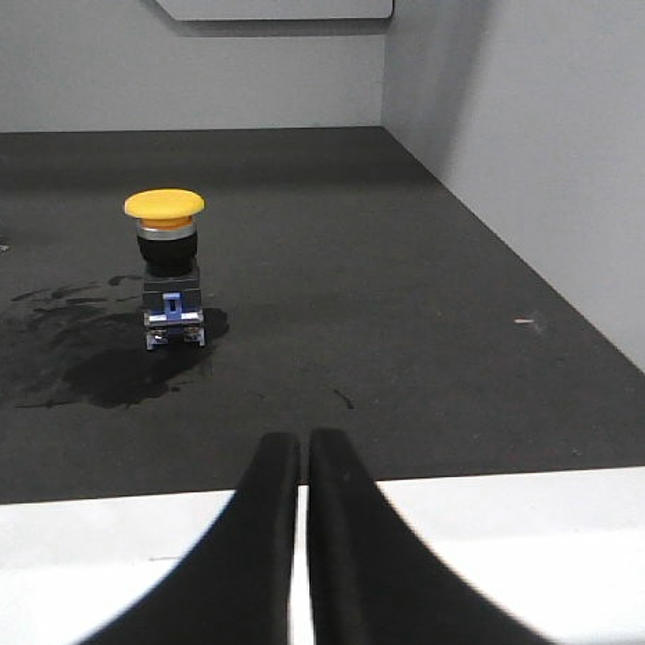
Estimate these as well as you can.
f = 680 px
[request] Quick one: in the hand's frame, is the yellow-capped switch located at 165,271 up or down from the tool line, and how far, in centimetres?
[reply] 3.3 cm down.
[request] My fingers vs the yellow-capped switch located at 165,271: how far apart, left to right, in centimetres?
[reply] 6.5 cm to the left.
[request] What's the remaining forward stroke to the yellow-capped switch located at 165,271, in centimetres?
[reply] Approx. 22.4 cm.
